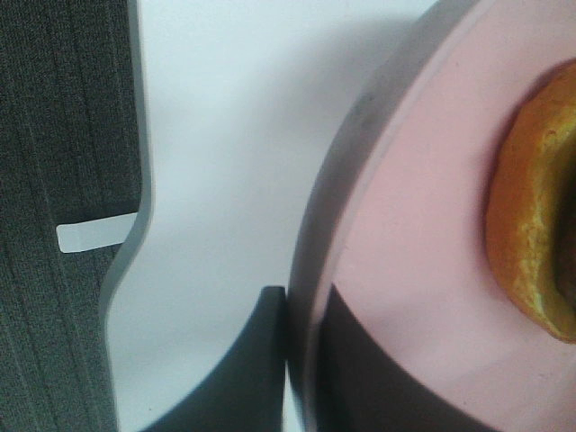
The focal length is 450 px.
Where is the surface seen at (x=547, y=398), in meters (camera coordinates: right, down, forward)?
(0.093, 0.071, 0.164)

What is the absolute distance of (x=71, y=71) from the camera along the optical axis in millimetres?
871

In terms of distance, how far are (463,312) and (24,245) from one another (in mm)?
998

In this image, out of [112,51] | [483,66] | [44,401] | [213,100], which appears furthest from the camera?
[44,401]

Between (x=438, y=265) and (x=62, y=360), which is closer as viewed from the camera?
(x=438, y=265)

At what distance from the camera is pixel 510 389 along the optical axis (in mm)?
159

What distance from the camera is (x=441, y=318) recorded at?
0.476ft

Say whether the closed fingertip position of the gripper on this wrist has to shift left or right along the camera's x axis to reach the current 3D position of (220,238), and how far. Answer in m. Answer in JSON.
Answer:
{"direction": "left", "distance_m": 0.031}

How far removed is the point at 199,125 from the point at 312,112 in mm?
54

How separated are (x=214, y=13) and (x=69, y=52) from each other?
815 mm

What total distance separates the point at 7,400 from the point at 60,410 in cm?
12.3

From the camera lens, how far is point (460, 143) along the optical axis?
127mm

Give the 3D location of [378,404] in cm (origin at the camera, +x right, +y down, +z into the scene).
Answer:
(1.3, 3.1, 6.8)

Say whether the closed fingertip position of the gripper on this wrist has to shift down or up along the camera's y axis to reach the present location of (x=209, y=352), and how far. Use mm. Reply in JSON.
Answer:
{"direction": "down", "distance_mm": 44}

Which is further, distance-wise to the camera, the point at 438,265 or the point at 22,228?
the point at 22,228

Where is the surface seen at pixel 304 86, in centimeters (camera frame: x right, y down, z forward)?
(0.7, -5.0, 19.9)

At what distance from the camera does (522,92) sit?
5.09 inches

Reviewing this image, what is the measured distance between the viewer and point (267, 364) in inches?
3.14

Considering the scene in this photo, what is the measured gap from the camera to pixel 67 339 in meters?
1.047

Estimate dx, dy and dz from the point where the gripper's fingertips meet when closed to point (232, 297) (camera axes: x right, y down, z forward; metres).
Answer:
(-0.027, 0.016, 0.098)

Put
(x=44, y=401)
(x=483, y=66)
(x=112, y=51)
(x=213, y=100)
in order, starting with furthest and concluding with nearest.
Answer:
(x=44, y=401), (x=112, y=51), (x=213, y=100), (x=483, y=66)

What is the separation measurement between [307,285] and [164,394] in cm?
15.8

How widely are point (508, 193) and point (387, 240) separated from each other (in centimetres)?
4.2

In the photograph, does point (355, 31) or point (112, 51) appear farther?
point (112, 51)

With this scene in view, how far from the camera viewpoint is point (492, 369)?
15.6 centimetres

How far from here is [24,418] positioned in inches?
41.76

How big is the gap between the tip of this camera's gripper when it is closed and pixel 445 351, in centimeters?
6.1
